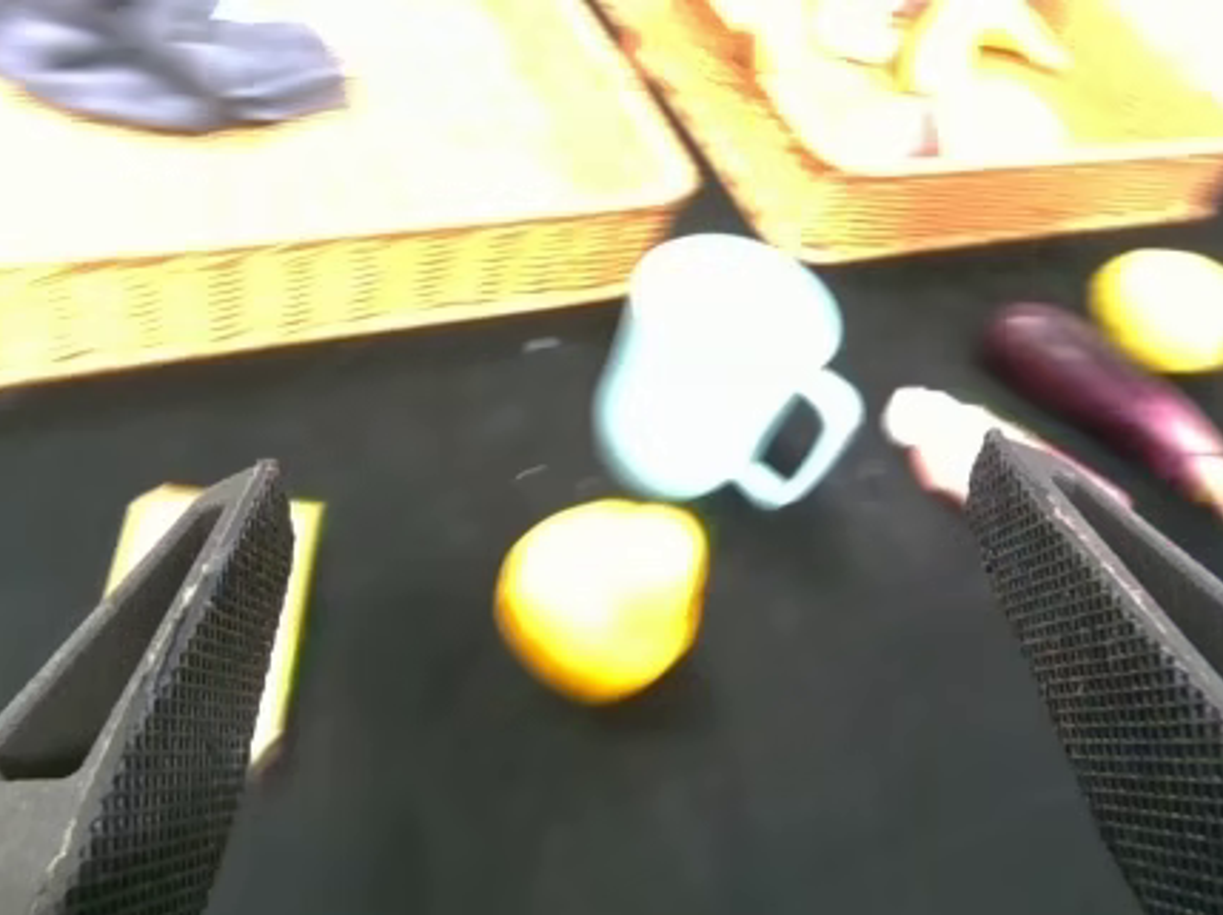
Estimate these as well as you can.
Working up from the photo's lower edge, would the fruit at pixel (602, 580) be met later than the mug at pixel (728, 332)?
Answer: no
Cutting away the image from the bottom up, is the mug at pixel (728, 332) gone before the fruit at pixel (602, 580)?
Answer: no
